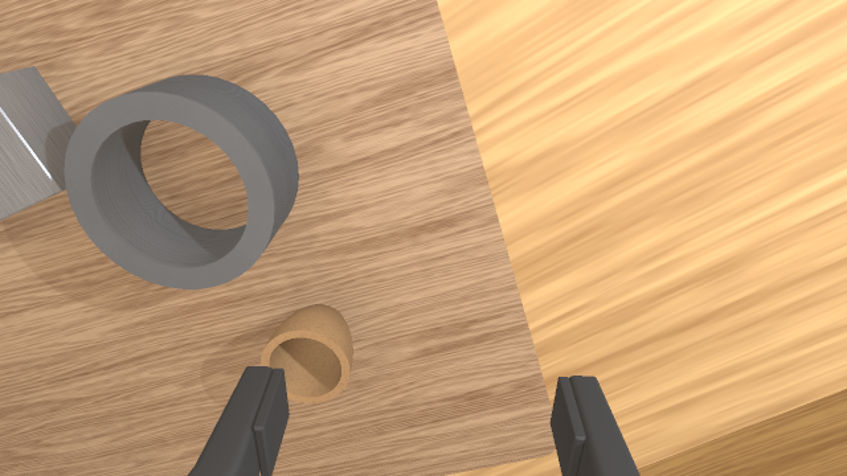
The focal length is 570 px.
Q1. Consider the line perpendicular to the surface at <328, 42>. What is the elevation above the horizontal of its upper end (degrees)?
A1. 90°.

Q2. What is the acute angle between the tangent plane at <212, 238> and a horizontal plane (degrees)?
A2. 90°.

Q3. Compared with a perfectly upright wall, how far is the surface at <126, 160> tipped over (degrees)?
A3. 0°.

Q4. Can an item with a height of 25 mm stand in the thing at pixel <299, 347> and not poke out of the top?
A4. Yes.

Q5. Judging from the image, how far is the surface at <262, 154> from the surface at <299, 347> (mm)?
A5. 137 mm.

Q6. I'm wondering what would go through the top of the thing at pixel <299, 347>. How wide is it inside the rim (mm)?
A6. 41 mm.

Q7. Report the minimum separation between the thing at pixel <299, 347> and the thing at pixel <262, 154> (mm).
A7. 41 mm.

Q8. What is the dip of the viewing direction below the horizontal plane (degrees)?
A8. 65°.

